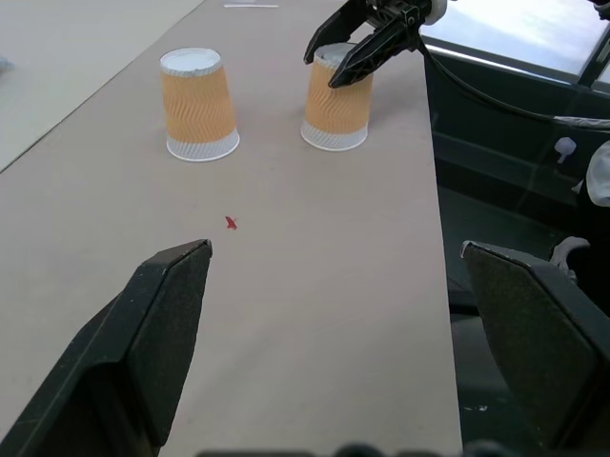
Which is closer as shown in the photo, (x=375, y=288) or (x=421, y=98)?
(x=375, y=288)

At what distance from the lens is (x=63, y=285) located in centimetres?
24.4

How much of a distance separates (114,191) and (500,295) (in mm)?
302

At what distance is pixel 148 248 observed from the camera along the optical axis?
0.27 meters

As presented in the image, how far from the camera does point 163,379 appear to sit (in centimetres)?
7.0

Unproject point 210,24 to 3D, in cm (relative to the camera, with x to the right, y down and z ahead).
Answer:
(-14.3, -31.0, 56.2)

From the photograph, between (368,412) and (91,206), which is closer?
(368,412)

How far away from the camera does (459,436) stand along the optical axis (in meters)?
0.20

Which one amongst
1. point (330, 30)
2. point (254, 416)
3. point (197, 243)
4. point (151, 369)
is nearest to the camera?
point (151, 369)

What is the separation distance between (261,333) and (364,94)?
23.3cm

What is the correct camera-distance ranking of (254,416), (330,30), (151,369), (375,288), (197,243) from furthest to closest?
(330,30) → (375,288) → (254,416) → (197,243) → (151,369)

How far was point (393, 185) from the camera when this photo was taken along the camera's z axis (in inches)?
13.33

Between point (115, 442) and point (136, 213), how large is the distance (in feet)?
0.84

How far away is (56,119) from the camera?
0.37 m

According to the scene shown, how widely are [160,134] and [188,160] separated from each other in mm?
56

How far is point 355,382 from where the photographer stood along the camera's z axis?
0.21 m

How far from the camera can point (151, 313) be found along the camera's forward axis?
65 mm

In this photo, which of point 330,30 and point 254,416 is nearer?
point 254,416

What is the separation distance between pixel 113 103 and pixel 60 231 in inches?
7.35

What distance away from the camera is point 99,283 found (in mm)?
246

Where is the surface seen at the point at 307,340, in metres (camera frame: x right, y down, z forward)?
(0.002, 0.068, 0.230)

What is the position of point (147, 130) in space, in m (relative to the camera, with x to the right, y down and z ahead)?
(-0.155, -0.097, 0.369)

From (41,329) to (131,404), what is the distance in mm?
209
